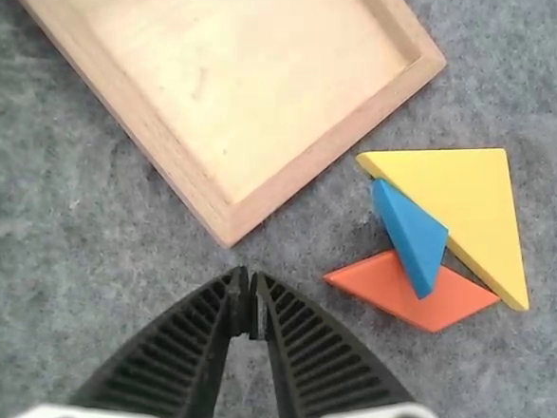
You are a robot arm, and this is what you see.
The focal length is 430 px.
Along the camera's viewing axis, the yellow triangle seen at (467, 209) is 0.175 metres out.
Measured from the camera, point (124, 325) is 0.139 metres away.
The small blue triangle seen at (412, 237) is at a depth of 0.159 metres.
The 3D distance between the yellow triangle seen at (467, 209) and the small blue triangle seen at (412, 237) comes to 0.033 metres.
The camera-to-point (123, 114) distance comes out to 0.141 metres.
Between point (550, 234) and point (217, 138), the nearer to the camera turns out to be point (217, 138).
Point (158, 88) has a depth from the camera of 0.151 metres.
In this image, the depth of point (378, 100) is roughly 0.173 metres.
